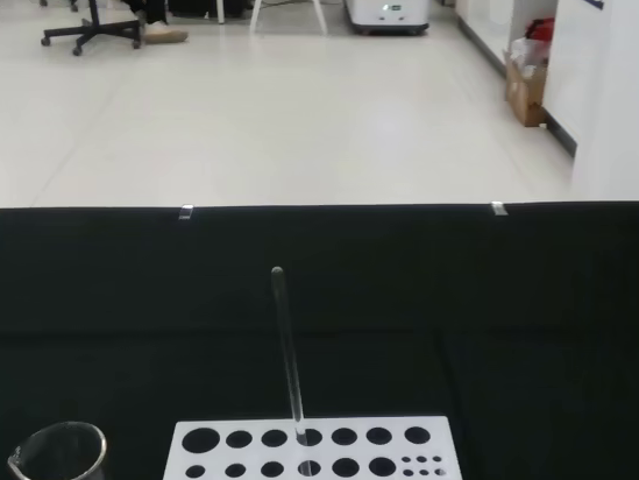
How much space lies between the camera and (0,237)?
1.05 metres

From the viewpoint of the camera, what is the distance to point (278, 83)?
411.0 centimetres

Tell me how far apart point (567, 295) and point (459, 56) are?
13.221 feet

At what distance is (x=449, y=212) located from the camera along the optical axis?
1122mm

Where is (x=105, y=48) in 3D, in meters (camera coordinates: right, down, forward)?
(-1.391, -1.249, 4.694)

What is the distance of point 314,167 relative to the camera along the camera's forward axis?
10.148ft

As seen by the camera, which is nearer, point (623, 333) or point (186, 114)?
point (623, 333)

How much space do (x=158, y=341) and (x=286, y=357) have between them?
32.5cm

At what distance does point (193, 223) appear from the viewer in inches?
42.91

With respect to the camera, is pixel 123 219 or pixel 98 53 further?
pixel 98 53

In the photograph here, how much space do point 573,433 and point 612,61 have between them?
40.30 inches

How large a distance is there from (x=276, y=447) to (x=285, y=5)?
5.61 m

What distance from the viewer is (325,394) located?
2.475 ft

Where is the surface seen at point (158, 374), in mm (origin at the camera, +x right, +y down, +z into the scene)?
(-175, 147, 786)

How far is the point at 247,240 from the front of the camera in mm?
1040

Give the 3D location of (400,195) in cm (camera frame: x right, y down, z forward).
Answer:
(33.1, -18.3, 287.5)

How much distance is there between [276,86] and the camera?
4.07 meters

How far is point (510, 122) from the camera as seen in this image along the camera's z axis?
3609 mm

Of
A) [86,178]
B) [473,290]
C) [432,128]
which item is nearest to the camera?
[473,290]

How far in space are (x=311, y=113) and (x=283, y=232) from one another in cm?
268.6

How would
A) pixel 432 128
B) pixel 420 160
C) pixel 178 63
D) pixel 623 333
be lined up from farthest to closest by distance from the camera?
pixel 178 63 → pixel 432 128 → pixel 420 160 → pixel 623 333

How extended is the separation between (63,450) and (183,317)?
29.9 centimetres

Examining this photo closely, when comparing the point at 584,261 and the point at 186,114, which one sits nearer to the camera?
the point at 584,261
